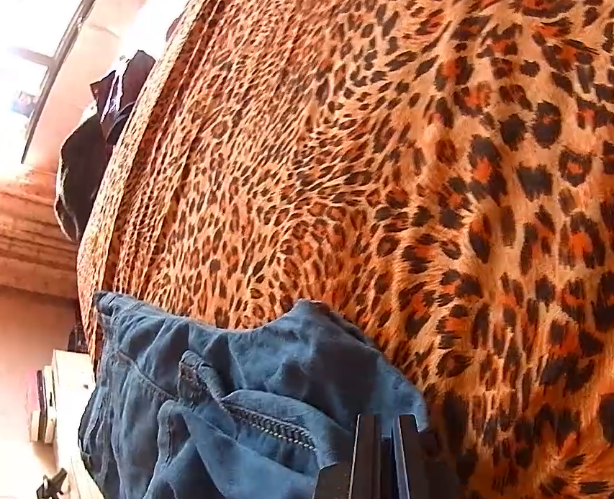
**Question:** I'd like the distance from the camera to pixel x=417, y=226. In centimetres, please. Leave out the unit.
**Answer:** 19.0

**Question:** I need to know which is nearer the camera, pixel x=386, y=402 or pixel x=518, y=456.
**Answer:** pixel x=518, y=456

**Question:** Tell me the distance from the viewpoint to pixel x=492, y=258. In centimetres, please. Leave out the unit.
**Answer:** 16.0

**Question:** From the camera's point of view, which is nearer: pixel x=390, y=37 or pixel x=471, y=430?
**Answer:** pixel x=471, y=430

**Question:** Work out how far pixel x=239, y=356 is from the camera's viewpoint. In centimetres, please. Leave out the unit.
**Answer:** 21.7

